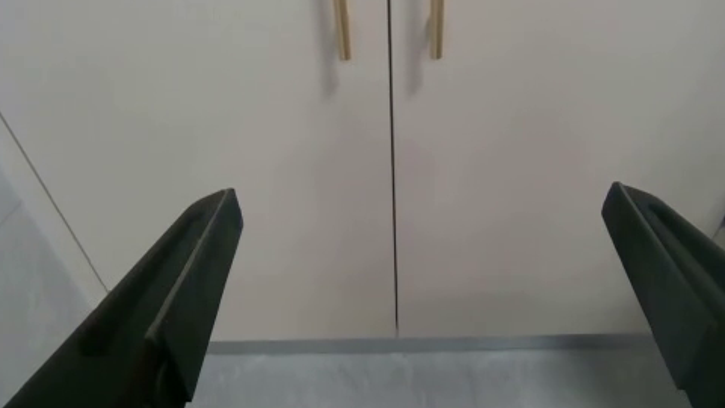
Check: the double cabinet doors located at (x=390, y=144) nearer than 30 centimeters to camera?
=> No.
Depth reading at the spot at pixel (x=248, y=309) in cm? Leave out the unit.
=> 64.6
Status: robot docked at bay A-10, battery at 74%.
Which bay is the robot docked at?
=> Bay A-10
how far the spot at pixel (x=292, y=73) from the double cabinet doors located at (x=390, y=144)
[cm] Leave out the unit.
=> 11.4
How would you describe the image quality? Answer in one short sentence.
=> The image is a little soft and hazy, with muted colours.
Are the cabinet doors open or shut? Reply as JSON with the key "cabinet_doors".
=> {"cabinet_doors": "shut"}
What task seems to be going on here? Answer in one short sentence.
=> The gripper is facing a cabinet, perhaps getting ready to open it.
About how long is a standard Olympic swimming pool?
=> 50 metres
